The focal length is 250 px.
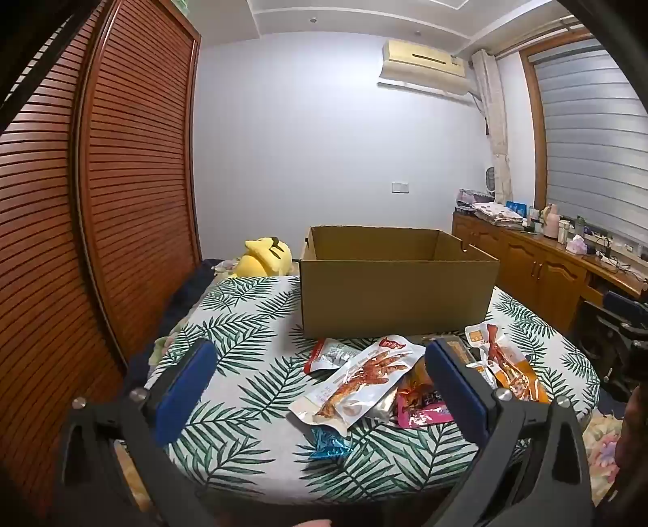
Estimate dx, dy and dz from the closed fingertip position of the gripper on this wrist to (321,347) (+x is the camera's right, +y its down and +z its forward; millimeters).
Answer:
(1, 70, 192)

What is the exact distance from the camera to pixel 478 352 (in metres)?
0.272

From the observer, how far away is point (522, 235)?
1270 millimetres

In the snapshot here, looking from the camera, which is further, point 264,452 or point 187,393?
point 264,452

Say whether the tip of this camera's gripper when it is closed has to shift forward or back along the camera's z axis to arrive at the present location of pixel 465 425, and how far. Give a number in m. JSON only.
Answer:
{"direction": "back", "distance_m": 0.069}

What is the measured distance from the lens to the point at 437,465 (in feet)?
0.505

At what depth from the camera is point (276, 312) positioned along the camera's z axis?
0.435 m

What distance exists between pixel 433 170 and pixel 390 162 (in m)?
0.440

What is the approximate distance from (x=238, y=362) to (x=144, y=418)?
0.902 feet

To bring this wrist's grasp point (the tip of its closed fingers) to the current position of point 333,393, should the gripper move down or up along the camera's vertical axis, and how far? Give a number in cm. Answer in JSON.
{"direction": "down", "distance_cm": 9.5}

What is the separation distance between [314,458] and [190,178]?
127.3cm

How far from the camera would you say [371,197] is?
211.2cm

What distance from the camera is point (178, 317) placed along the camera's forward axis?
74.4 centimetres

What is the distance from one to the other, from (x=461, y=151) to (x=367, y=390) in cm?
252.4

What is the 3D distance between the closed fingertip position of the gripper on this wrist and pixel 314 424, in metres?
0.133

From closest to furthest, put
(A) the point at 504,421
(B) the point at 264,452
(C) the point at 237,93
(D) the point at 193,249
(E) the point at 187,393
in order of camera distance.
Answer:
(A) the point at 504,421
(E) the point at 187,393
(B) the point at 264,452
(D) the point at 193,249
(C) the point at 237,93

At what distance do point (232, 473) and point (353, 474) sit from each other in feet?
0.345

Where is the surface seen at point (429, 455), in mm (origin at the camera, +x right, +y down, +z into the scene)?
(101, 173, 165)

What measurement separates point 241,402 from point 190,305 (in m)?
0.723

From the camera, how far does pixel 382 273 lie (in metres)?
0.315

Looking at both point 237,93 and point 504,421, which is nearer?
point 504,421

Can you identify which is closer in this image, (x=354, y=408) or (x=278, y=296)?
(x=354, y=408)

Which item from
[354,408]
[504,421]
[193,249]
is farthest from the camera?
[193,249]

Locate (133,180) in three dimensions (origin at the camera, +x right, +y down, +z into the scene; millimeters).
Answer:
(-644, -303, 629)

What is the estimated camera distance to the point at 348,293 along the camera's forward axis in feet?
1.073

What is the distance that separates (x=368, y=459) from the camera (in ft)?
0.562

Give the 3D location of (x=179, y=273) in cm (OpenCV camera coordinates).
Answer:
(-64.7, 1.8, 100.2)
